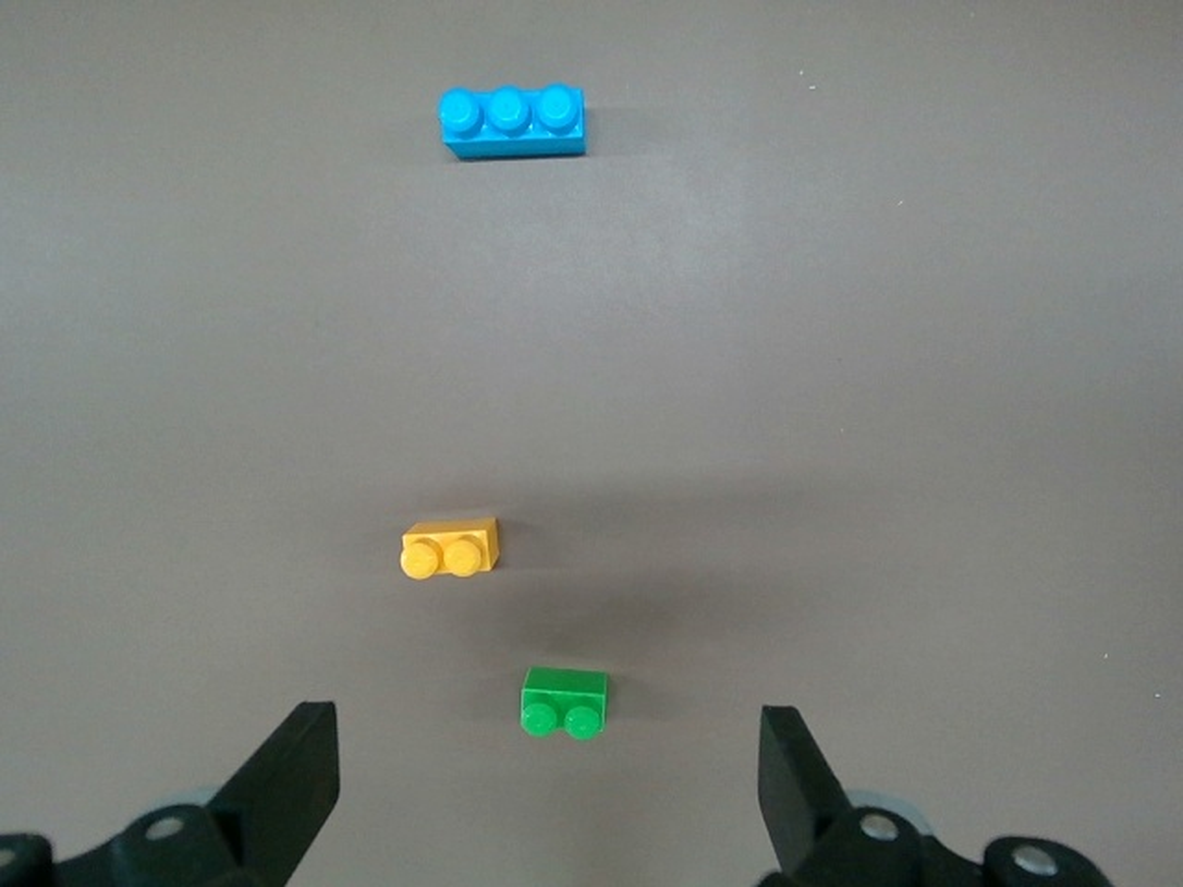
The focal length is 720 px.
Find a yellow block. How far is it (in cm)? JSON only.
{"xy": [440, 546], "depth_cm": 52.0}
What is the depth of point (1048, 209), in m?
0.501
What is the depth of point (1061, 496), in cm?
53.5
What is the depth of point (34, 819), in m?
0.618
